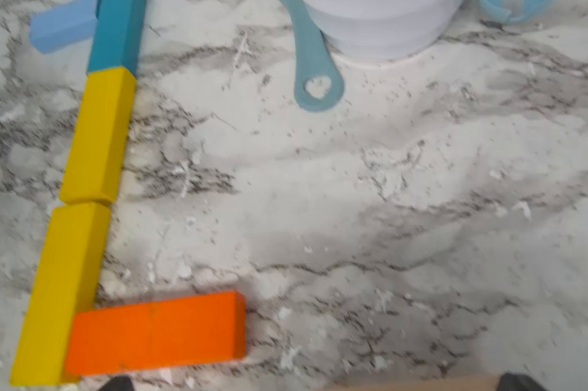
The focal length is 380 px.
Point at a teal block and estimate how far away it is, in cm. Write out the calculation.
Location: (115, 50)
Opposite edges: (98, 21), (142, 29)
Apparent size = sqrt((142 - 98)^2 + (29 - 21)^2) = 45 px
Real size: about 3.2 cm
Distance = focal length * real size / apparent size = 380 * 3.2 / 45 = 27.0 cm
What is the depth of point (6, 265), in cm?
23.6
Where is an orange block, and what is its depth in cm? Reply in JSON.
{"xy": [179, 332], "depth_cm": 18.0}
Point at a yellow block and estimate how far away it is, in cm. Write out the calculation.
Location: (66, 278)
Opposite edges: (32, 289), (93, 302)
Apparent size = sqrt((93 - 32)^2 + (302 - 289)^2) = 62 px
Real size: about 3.4 cm
Distance = focal length * real size / apparent size = 380 * 3.4 / 62 = 20.8 cm
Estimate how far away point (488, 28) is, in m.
0.228
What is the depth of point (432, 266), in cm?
18.2
